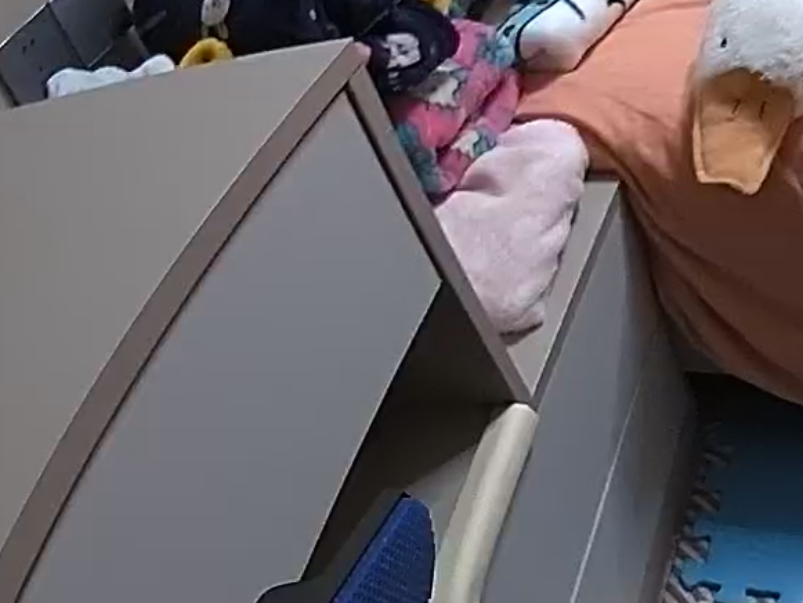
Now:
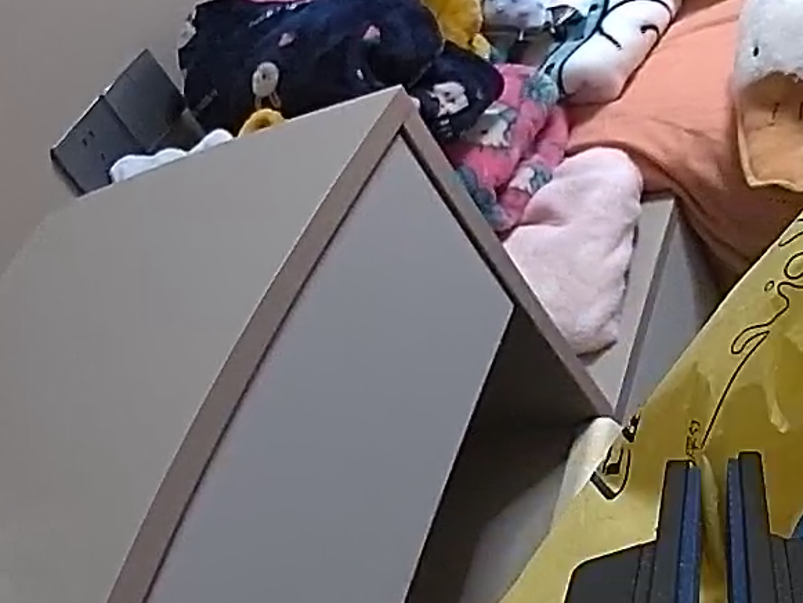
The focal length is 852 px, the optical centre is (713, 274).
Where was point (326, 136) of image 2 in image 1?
[269, 82]
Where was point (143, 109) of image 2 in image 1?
[88, 22]
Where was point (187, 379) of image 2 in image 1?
[90, 336]
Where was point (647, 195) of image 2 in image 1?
[591, 175]
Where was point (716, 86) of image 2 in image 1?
[677, 72]
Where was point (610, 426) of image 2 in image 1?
[525, 413]
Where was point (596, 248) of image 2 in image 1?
[532, 224]
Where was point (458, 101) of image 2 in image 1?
[410, 54]
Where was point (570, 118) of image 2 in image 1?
[522, 84]
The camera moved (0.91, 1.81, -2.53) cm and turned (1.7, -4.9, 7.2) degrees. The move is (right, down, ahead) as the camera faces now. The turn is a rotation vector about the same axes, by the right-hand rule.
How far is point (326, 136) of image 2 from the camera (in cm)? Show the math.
In image 1: (269, 82)
Lens distortion: too large to triangulate
Estimated depth ≈ 45.5 cm
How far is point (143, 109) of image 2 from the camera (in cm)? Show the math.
In image 1: (88, 22)
Lens distortion: too large to triangulate
Estimated depth ≈ 74.3 cm
